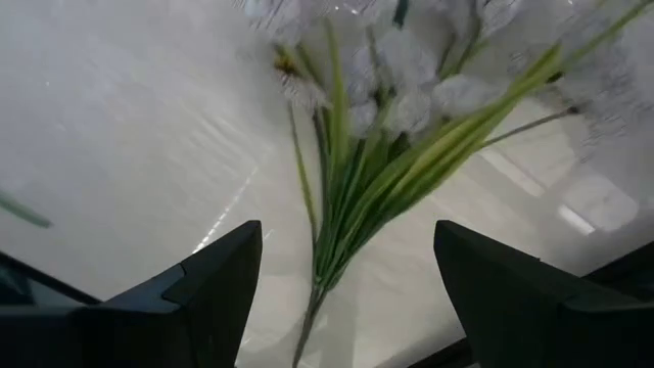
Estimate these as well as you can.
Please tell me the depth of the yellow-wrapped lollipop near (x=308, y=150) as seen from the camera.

I can't spot any yellow-wrapped lollipop.

Please tell me whether pixel (x=389, y=294) or the whitish flower spray near (x=410, y=112) is farther from the camera.

Pixel (x=389, y=294).

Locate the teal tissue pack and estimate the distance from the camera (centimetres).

I can't spot any teal tissue pack.

